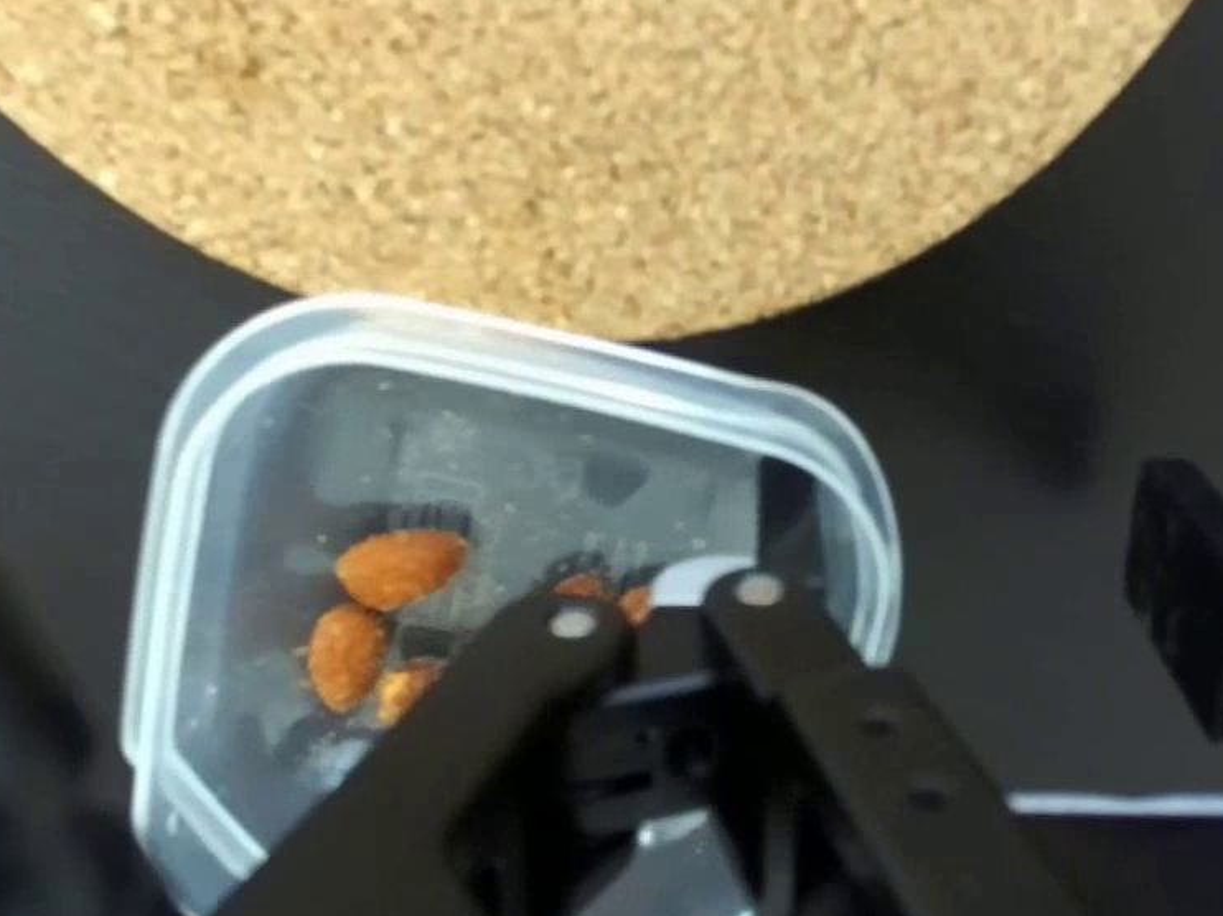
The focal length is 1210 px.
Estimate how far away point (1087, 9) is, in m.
0.157
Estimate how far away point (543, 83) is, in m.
0.156
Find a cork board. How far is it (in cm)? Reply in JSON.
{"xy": [548, 66], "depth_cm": 15.5}
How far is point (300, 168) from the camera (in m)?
0.157
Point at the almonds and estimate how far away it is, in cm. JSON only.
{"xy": [399, 567], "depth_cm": 17.7}
